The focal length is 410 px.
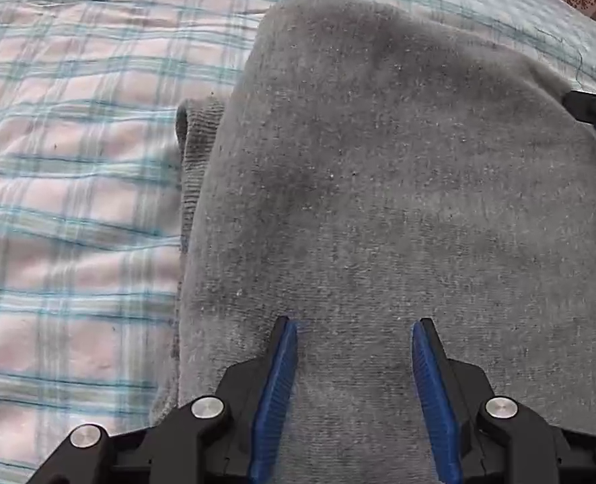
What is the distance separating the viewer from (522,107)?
0.178 m

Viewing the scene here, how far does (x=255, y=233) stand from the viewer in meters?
0.124

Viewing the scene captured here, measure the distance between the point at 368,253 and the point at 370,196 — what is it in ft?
0.069

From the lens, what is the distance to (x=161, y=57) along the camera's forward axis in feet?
0.716

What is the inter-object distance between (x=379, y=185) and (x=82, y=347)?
128 millimetres

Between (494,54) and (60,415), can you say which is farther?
(494,54)

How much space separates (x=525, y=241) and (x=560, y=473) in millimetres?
112

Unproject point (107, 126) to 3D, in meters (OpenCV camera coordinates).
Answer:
(-0.098, -0.057, 0.190)

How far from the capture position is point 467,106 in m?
0.169

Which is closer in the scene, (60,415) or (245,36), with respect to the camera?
(60,415)

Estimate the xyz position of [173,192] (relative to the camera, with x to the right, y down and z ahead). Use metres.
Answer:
(-0.058, -0.022, 0.185)

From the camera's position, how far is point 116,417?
13.3cm

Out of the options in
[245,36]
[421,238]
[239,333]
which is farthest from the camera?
[245,36]

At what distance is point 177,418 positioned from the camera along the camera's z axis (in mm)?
76

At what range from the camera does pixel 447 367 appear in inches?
3.56

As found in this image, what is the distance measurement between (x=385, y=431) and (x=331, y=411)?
0.018 m

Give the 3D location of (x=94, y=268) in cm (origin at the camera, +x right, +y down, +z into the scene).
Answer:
(-8.4, 1.1, 15.7)

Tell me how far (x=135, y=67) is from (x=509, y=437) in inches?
9.41

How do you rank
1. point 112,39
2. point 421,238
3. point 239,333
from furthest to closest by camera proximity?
point 112,39, point 421,238, point 239,333

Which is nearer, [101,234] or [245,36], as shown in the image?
[101,234]

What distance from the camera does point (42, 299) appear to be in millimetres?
144

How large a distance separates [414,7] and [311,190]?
10.76 inches

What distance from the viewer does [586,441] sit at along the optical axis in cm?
6.3
